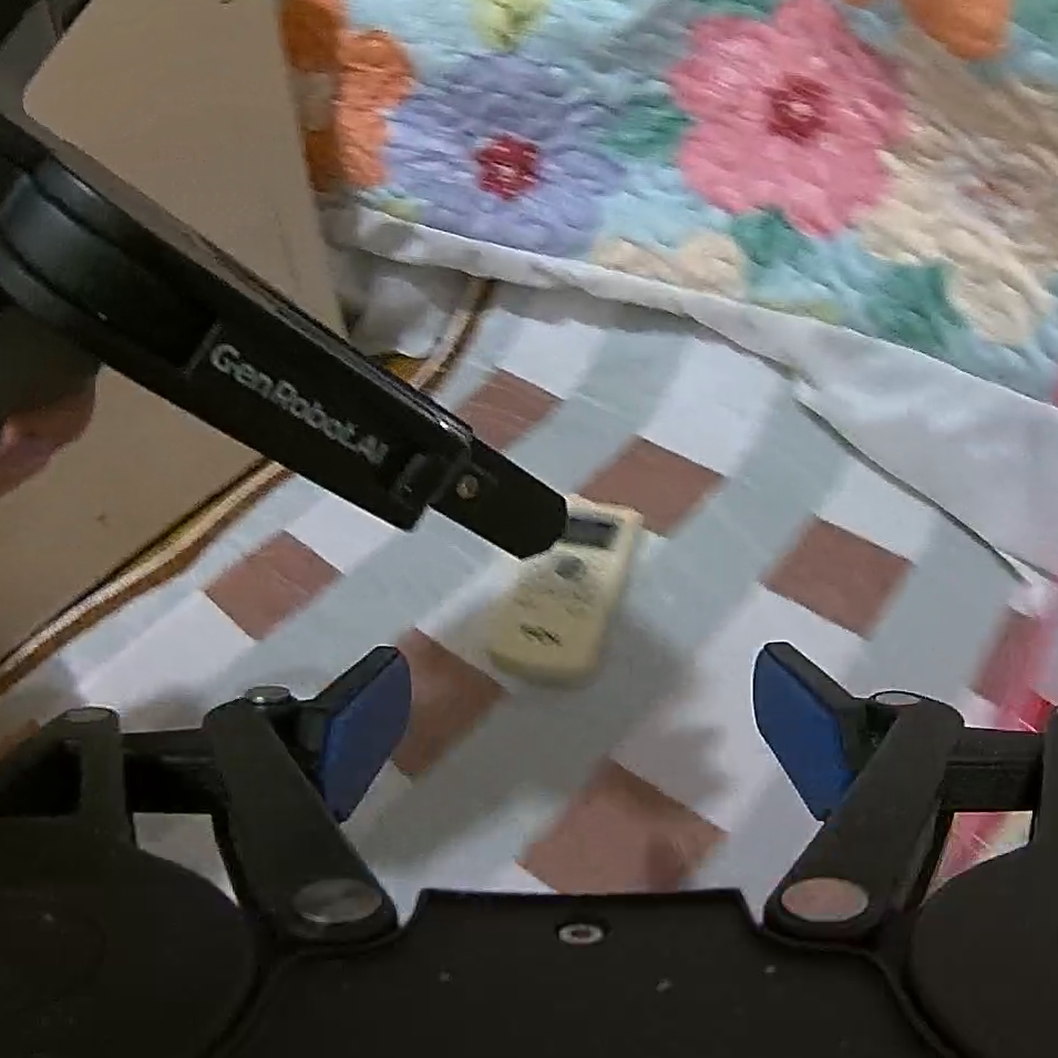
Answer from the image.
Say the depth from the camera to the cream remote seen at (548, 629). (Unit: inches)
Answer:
16.6 inches
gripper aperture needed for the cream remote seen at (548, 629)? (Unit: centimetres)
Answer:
5.6 centimetres
